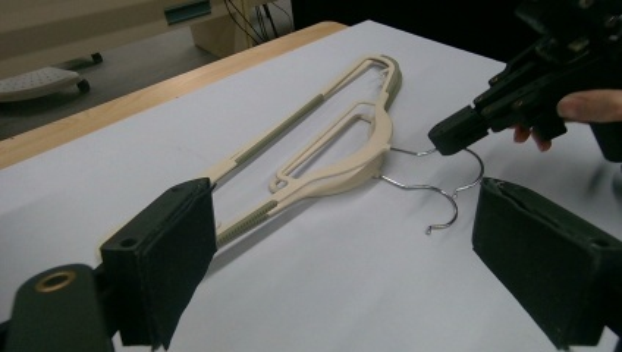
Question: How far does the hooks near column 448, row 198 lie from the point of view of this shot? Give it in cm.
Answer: ~28.3cm

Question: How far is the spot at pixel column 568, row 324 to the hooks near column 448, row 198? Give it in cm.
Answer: ~22.7cm

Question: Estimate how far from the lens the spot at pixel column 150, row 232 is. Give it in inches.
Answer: ~2.7in

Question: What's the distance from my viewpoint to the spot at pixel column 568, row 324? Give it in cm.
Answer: ~6.6cm

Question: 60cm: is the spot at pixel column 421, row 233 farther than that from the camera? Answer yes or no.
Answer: No

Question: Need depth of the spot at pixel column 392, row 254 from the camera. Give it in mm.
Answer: ~243mm

